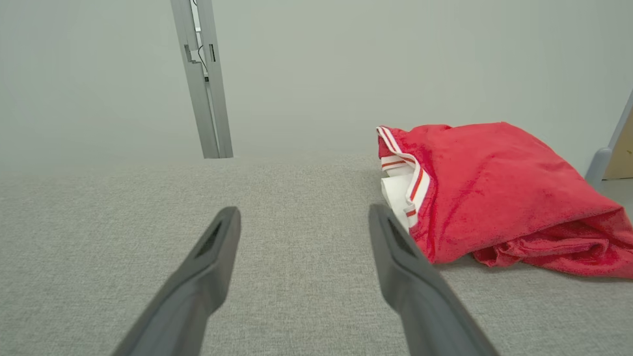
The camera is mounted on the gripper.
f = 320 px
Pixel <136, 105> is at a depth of 72.2 cm.
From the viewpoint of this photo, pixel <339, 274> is 26.7 cm away.
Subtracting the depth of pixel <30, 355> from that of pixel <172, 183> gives 20.0 cm.
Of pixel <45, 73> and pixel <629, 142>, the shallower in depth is pixel <45, 73>.
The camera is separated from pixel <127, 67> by 68.1 cm.
